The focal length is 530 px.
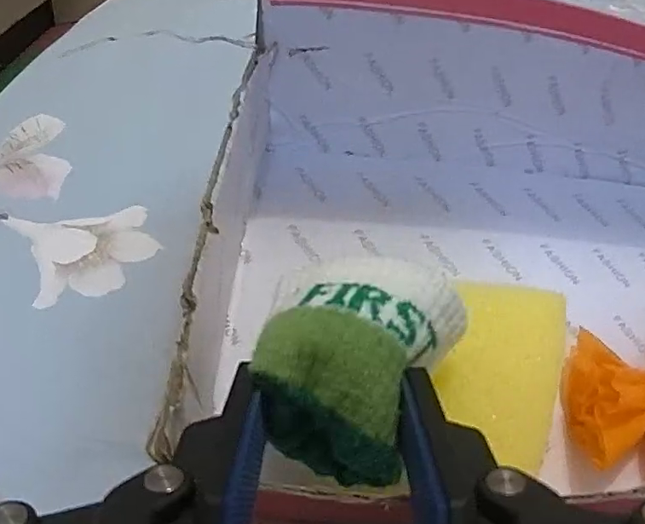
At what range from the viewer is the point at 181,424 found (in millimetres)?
119

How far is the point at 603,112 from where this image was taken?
209 mm

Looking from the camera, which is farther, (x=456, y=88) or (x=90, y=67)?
(x=90, y=67)

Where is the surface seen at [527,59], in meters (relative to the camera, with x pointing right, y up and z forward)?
(0.085, 0.084, 0.193)

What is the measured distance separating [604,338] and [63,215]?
235 mm

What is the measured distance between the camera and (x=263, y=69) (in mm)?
197

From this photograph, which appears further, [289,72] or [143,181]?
[143,181]

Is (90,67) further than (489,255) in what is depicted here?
Yes

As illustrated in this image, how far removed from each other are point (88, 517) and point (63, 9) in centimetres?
227.1

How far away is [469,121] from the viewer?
22.3cm

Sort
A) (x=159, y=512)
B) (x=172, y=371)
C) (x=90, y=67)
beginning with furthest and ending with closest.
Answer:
(x=90, y=67) → (x=172, y=371) → (x=159, y=512)

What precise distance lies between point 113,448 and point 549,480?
0.138 meters

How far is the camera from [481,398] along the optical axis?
0.465 feet

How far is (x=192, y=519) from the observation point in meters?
0.074

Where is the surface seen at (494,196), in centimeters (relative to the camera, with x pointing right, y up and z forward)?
(7.9, 3.0, 22.9)

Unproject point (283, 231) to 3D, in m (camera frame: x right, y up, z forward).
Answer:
(-0.016, 0.012, 0.209)

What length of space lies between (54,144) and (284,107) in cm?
13.7

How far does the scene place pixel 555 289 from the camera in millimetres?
196

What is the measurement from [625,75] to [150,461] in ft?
0.783

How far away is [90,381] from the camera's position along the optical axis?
0.162 m

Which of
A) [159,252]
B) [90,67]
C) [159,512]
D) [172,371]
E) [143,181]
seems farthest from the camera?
[90,67]

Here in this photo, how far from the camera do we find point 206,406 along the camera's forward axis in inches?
5.73

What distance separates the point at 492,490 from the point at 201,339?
90 millimetres
